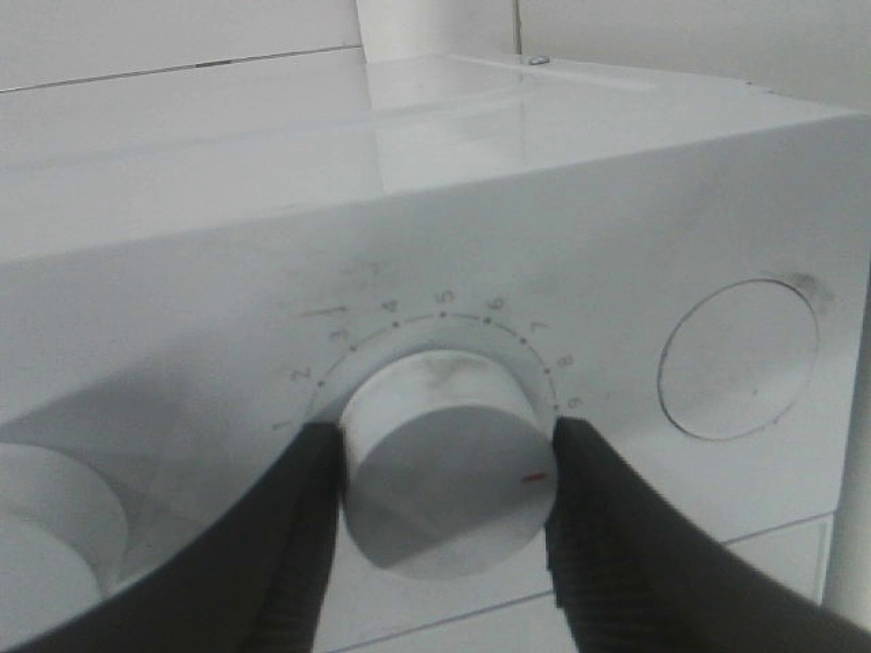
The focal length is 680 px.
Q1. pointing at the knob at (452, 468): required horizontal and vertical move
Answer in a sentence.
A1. In the wrist camera view, aligning the jaws with the knob at (452, 468) takes a move of 0.00 m to the right and 0.01 m up.

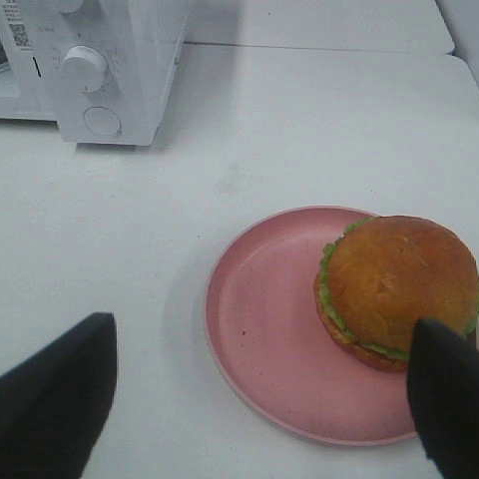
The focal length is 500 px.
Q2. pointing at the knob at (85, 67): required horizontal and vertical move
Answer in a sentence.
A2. In the wrist camera view, aligning the jaws with the knob at (85, 67) takes a move of 0.15 m to the left and 0.04 m up.

